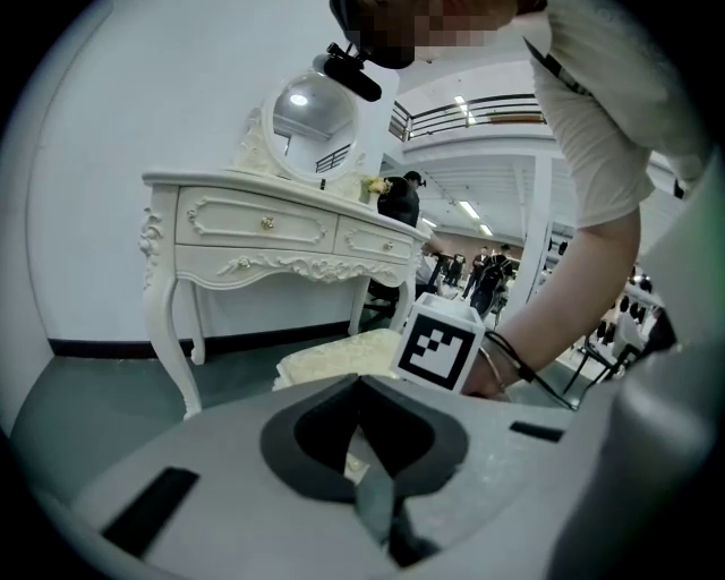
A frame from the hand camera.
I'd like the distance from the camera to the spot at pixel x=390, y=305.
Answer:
150cm
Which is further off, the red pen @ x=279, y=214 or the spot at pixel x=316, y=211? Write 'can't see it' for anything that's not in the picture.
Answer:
can't see it
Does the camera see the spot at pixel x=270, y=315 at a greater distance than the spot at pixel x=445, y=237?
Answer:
no
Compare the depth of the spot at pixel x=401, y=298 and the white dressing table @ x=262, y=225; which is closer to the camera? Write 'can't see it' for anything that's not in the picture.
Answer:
the white dressing table @ x=262, y=225
